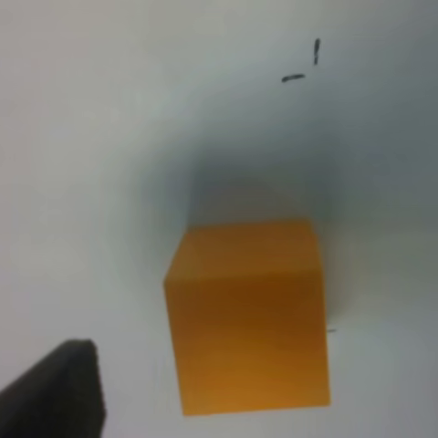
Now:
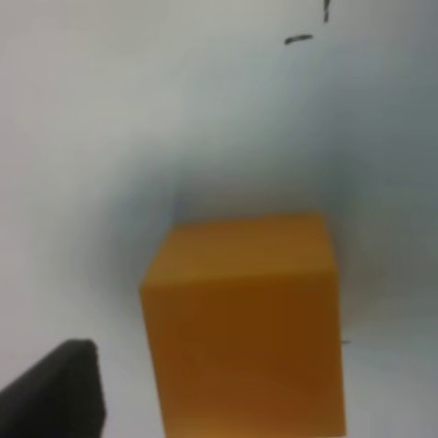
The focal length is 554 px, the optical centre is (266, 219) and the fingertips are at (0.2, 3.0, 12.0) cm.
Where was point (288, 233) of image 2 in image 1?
[284, 238]
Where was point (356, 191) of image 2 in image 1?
[342, 202]
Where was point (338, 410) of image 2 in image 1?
[325, 383]
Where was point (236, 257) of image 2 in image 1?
[243, 258]
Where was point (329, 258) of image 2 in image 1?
[316, 259]
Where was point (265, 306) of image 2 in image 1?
[266, 298]
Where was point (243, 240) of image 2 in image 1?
[247, 244]
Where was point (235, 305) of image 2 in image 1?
[243, 297]
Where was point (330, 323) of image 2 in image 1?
[319, 312]
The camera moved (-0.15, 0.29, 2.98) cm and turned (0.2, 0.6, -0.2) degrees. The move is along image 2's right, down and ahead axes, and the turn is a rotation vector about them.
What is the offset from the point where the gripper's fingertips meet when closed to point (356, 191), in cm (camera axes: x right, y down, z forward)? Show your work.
Match in image 1: (342, 202)
Lens distortion: small
With the camera's turn undone = (342, 202) rotated by (-0.2, -0.6, 0.2) degrees = (336, 204)
Shift in x = 336 - 356 = -20 px
Pixels from centre = 336 - 266 = 70 px
Depth = (focal length * move right - pixels from centre * move ahead) / shift = (554 * (-0.15) - 70 * 2.98) / (-20) = (-83.1 - 208.6) / (-20) = -291.7 / (-20) = 14.6 cm
Right of the camera = (x - centre x) * depth / focal length = (356 - 266) * 14.6 / 554 = 2.4 cm
Down from the camera = (y - centre y) * depth / focal length = (191 - 219) * 14.6 / 554 = -0.7 cm
From the fingertips = (right, down, depth) - fingertips = (2.4, -0.7, 14.6) - (0.2, 3.0, 12.0) = (2.2, -3.7, 2.6) cm
Between the fingers? no
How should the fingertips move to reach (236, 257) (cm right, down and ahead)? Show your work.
Match in image 1: (243, 258)
Lens distortion: small
With the camera's turn undone = (243, 258) rotated by (-0.2, -0.6, 0.2) degrees = (237, 260)
Shift in y = 260 - 257 = 3 px, too small to triangulate
Depth by eye ≈ 12.7 cm
Right of the camera = (x - centre x) * depth / focal length = (236 - 266) * 12.7 / 554 = -0.7 cm
Down from the camera = (y - centre y) * depth / focal length = (257 - 219) * 12.7 / 554 = 0.9 cm
From the fingertips = (right, down, depth) - fingertips = (-0.7, 0.9, 12.7) - (0.2, 3.0, 12.0) = (-0.9, -2.1, 0.7) cm
Between the fingers? maybe
